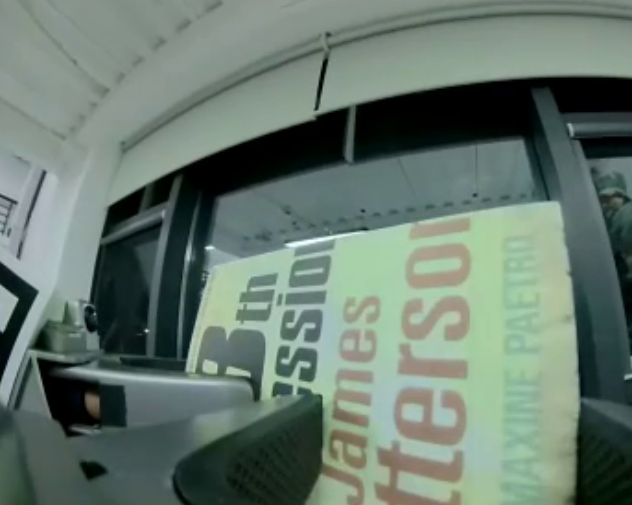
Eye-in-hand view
Compare the point at (317, 59) with the point at (411, 17): which one is closer to the camera?
Answer:
The point at (411, 17)
Tell me by how much the point at (299, 120) is farther from the camera than the book at (428, 430). I need it in inches.
Answer:
Approximately 40.4 in
Find the depth of the point at (303, 26). I need it in inches.
Answer:
Approximately 46.2 in
